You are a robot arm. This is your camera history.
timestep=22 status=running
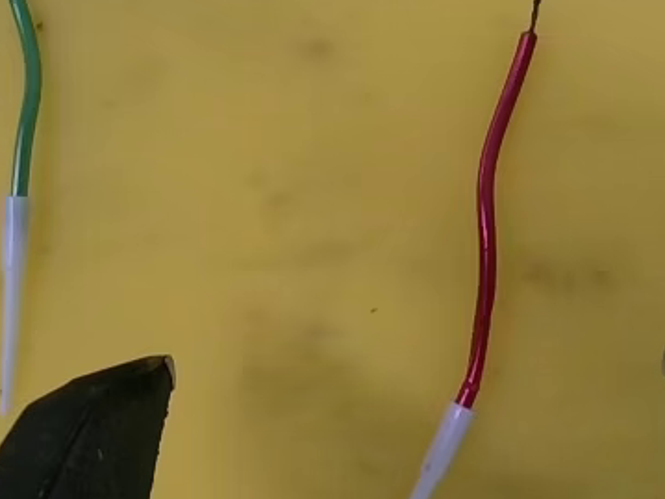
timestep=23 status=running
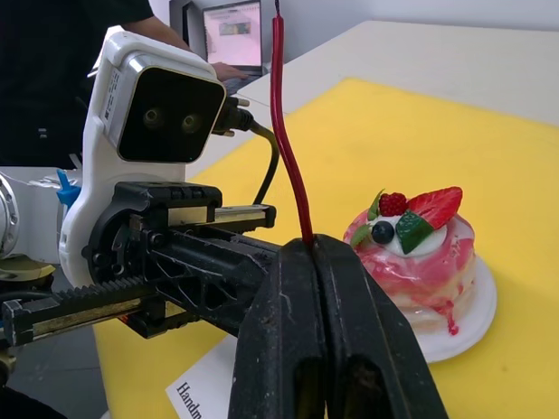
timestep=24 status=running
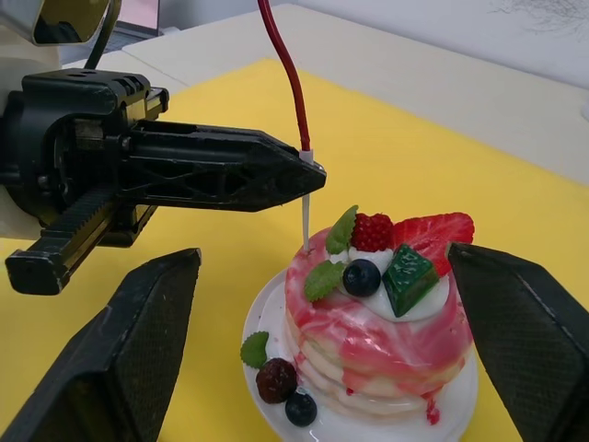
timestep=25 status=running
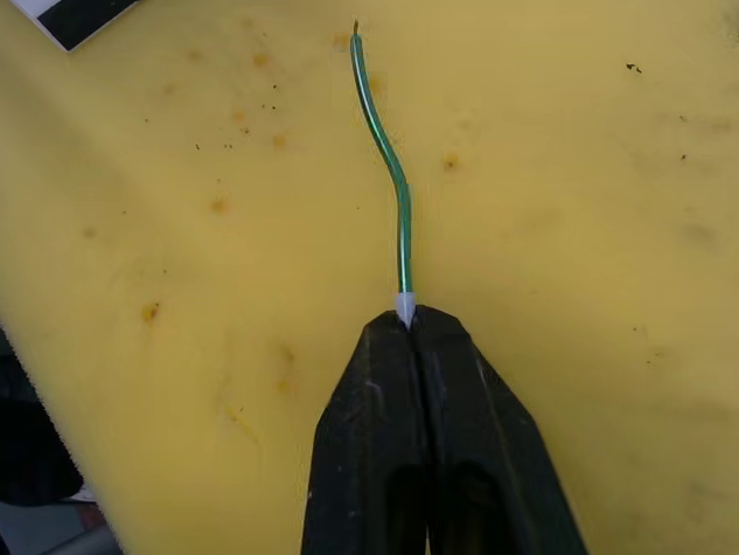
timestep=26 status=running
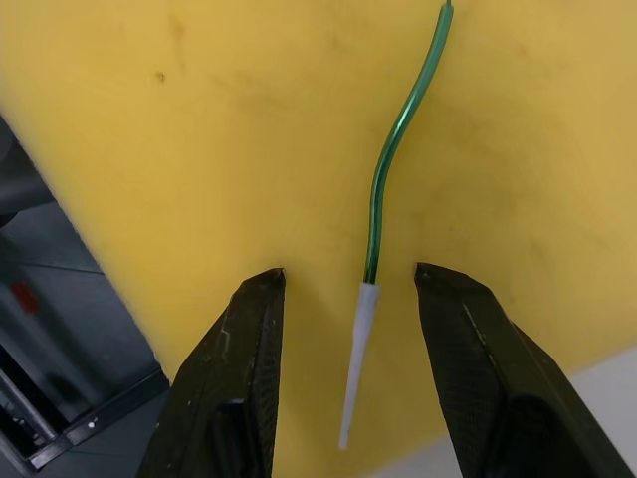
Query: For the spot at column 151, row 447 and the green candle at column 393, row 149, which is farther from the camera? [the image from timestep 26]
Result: My answer is the green candle at column 393, row 149.
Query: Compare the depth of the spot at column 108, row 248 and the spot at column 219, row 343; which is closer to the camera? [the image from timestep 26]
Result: The spot at column 219, row 343 is closest.
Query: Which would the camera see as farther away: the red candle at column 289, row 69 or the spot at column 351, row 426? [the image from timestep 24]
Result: The spot at column 351, row 426 sits farther back.
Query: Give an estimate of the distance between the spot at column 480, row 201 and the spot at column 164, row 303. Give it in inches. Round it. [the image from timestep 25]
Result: Around 3 inches, point to point.
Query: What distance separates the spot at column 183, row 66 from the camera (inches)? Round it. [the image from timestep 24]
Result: 21 inches or so.
